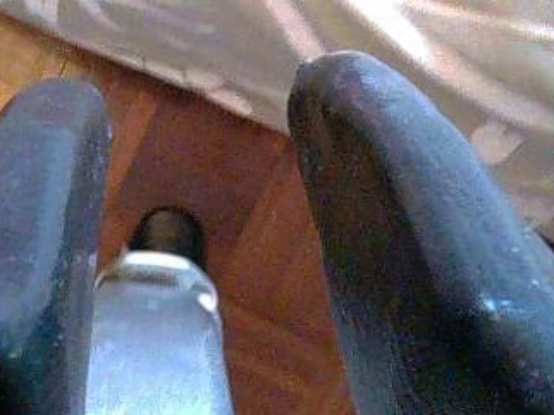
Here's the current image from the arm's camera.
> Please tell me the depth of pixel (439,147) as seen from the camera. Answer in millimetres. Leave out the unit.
71
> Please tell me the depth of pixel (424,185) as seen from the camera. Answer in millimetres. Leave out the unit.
67
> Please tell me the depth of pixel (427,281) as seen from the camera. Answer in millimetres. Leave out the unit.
64
